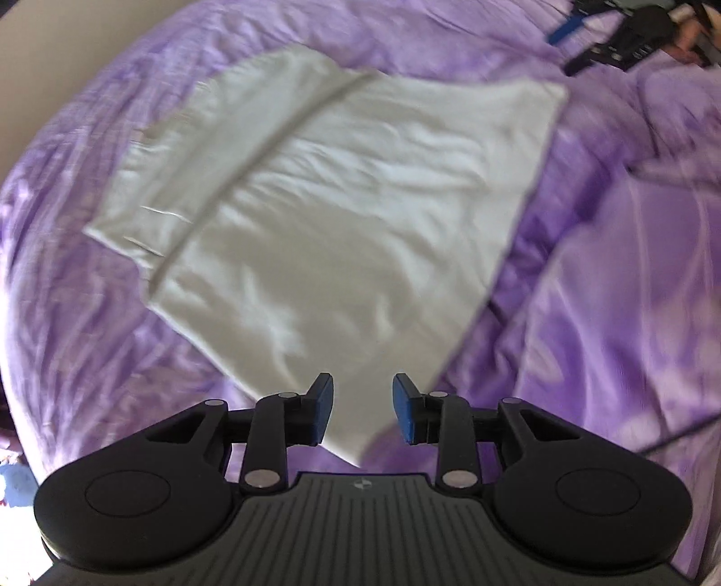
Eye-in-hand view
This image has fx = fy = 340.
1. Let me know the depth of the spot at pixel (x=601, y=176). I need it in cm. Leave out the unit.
23.8
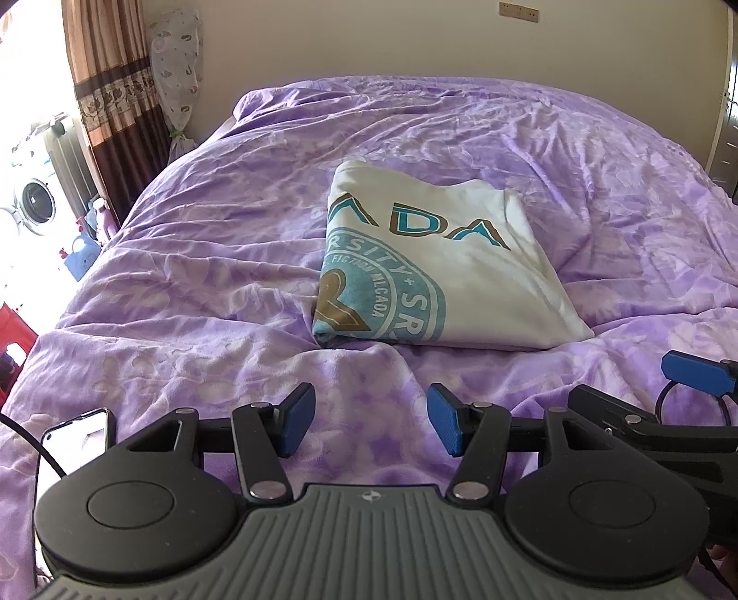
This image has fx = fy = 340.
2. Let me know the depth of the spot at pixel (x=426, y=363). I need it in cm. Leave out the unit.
24.7
